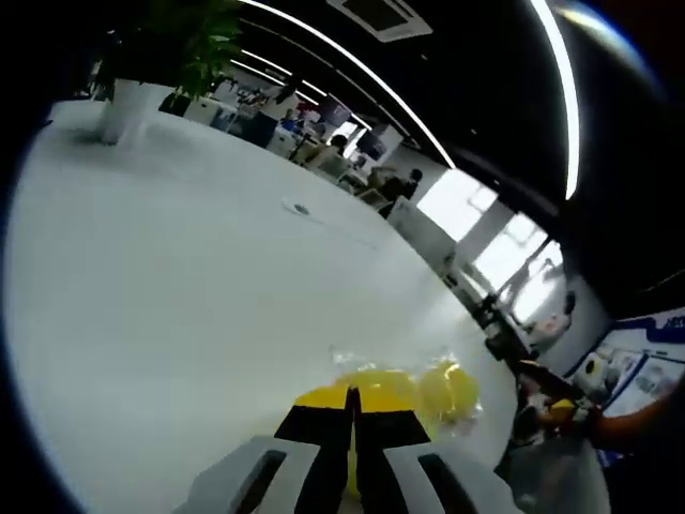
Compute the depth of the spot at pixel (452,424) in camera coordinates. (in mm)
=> Its depth is about 230 mm.
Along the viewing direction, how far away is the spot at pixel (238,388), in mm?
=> It's about 126 mm away.
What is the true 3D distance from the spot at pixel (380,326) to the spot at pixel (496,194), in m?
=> roughly 5.317 m
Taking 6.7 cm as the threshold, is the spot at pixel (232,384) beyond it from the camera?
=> yes
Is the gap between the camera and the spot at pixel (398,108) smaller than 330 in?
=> yes
